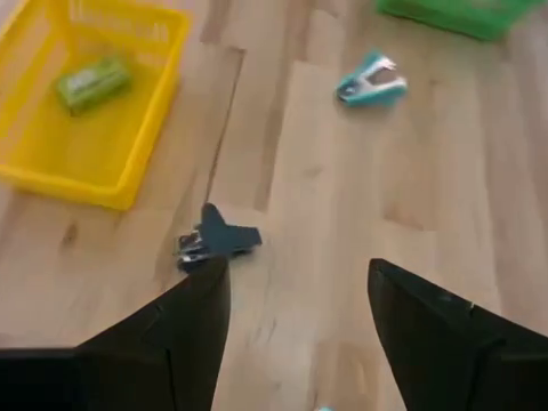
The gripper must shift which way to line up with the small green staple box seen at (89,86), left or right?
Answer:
Easy: left.
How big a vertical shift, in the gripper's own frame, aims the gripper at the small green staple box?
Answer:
1.9 in up in the tool frame.
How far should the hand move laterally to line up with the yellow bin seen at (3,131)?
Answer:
About 7.5 in left, I think.
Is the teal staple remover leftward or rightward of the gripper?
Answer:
Looks like right.
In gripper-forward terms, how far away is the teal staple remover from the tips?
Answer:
Around 9.6 in to go.
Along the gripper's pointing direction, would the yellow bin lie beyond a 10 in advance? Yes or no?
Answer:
No.
